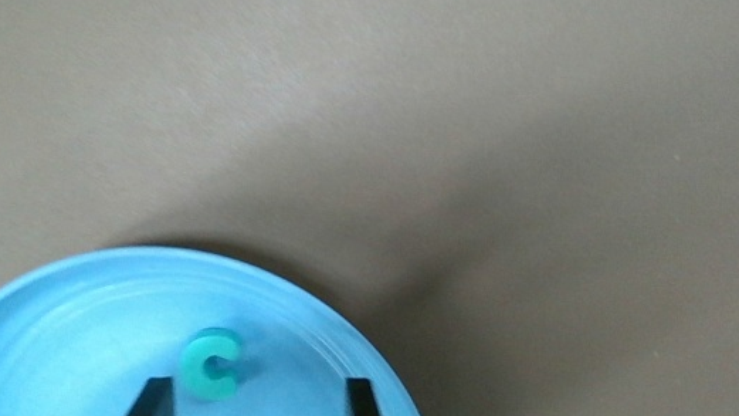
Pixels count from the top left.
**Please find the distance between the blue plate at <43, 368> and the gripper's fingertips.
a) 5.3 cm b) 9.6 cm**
b)

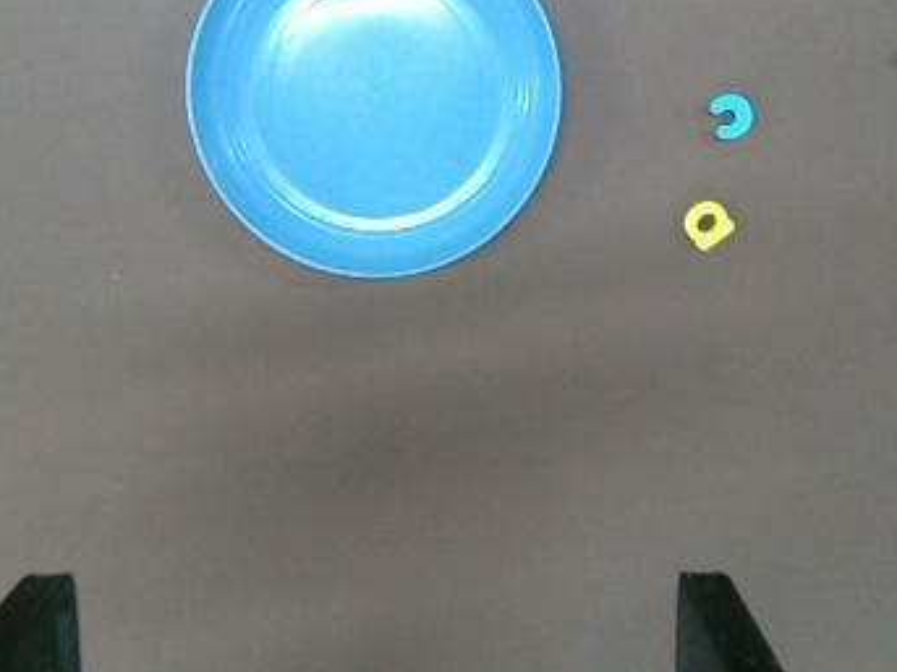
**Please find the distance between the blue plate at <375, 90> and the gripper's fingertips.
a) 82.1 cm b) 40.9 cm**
b)

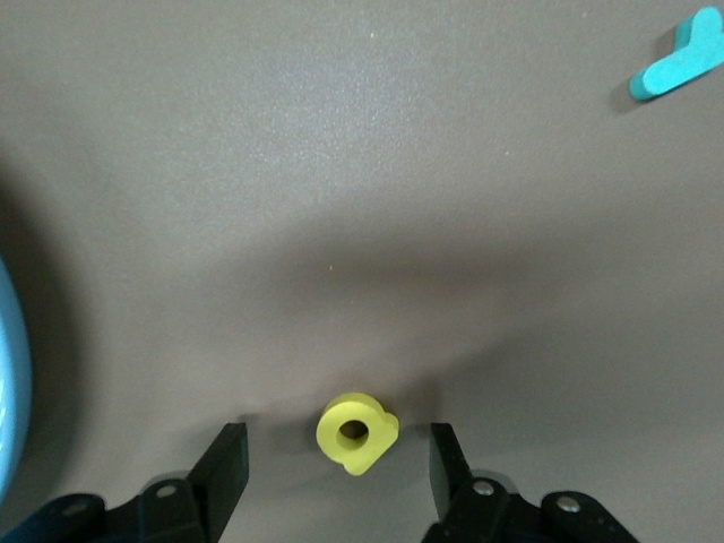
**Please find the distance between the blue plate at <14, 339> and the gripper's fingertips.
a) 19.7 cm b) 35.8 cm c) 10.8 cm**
c)

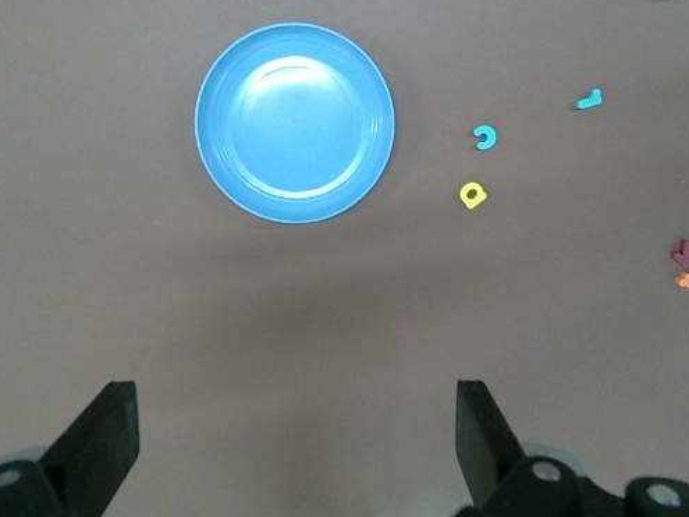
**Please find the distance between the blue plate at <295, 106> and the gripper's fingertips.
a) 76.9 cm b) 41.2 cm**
b)

